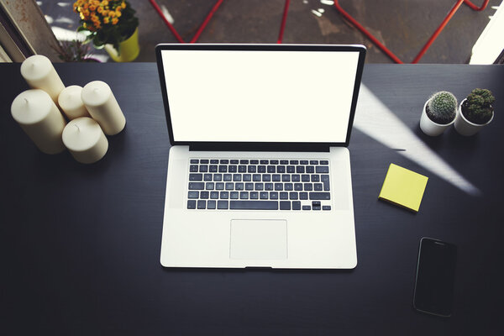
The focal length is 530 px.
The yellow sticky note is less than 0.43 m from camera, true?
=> nope
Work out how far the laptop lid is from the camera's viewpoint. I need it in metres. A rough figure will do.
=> 0.95
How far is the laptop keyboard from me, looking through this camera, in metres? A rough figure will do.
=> 1.01
